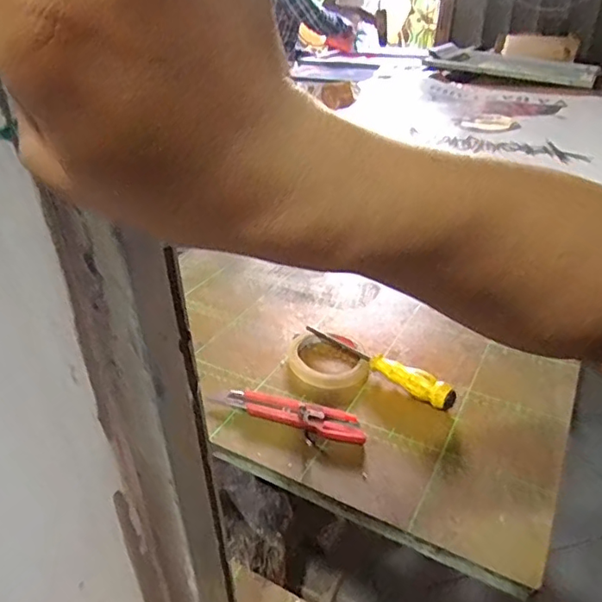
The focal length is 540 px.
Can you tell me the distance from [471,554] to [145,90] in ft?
1.433

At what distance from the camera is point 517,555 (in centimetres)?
43.0

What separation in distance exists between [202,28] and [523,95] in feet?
7.084

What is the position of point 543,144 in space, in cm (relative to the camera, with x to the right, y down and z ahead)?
(62.0, -40.1, 139.1)

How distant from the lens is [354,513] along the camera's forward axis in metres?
0.475

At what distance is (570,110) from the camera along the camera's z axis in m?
1.731

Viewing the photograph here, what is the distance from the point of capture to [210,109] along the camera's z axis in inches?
4.74

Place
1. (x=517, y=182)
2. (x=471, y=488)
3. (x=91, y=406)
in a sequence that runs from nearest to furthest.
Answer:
(x=517, y=182) < (x=91, y=406) < (x=471, y=488)

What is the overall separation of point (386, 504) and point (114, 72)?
0.440 metres

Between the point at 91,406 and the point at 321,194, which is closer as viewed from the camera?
the point at 321,194

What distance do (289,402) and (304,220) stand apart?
0.435m

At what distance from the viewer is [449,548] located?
1.451ft

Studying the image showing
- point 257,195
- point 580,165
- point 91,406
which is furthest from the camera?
point 580,165

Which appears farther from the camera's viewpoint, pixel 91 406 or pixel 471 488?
pixel 471 488

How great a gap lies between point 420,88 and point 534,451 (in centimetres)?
174.3

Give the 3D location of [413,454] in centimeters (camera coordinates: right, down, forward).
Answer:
(10.5, 14.3, 51.9)

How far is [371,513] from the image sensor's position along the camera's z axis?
46.8 centimetres

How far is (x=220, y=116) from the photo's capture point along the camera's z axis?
12.3 cm

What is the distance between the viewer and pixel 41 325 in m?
0.197

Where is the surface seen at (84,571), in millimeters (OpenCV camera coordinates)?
(-96, 119, 242)

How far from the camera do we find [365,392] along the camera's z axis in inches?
23.53

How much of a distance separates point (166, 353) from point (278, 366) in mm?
389

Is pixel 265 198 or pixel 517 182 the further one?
pixel 517 182
